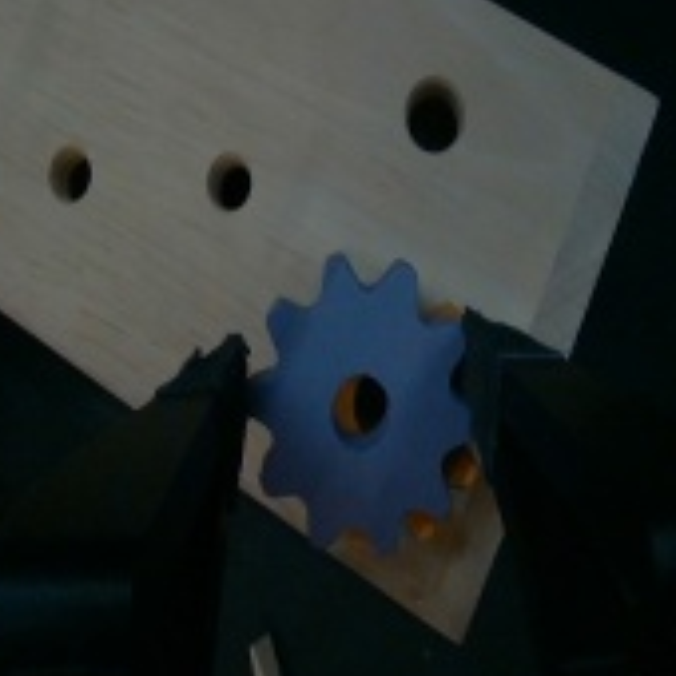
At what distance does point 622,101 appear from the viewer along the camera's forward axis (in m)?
0.169

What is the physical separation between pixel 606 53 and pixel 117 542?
28.3 cm

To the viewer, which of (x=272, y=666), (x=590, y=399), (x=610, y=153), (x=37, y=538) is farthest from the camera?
(x=272, y=666)

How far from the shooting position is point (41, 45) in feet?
0.618

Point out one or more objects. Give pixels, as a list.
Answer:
- purple gear [359,403]

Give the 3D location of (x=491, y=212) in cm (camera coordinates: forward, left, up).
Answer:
(17.2, -4.2, 2.6)

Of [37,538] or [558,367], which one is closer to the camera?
[37,538]

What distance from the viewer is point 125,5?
185 millimetres

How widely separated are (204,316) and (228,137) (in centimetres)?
4.0

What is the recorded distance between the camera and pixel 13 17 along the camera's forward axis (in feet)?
0.623

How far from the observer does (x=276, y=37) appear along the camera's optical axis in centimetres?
17.9

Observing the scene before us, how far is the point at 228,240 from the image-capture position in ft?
0.592

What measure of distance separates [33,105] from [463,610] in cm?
16.9

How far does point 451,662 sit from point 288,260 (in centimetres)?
18.3

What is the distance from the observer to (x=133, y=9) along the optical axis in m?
0.185

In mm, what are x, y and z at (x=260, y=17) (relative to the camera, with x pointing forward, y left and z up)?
(180, 23, 71)

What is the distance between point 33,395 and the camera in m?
0.318

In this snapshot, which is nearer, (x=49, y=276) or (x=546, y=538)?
(x=546, y=538)
